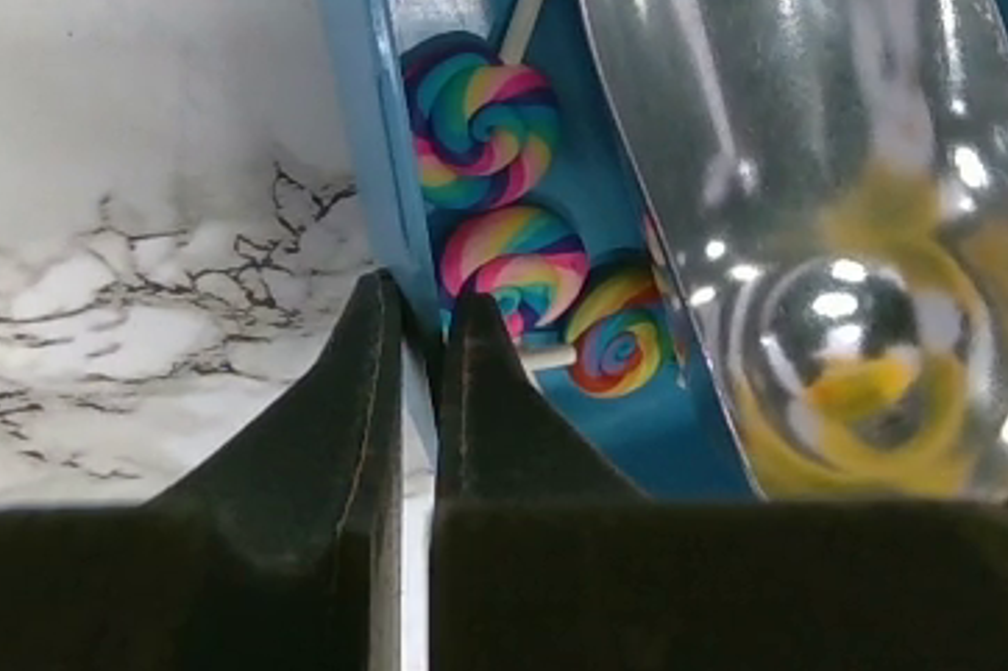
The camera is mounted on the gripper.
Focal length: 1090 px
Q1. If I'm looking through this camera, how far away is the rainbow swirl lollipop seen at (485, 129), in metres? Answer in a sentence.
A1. The depth is 0.157 m.

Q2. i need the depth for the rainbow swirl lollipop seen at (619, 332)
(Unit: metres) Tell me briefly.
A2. 0.185 m from the camera.

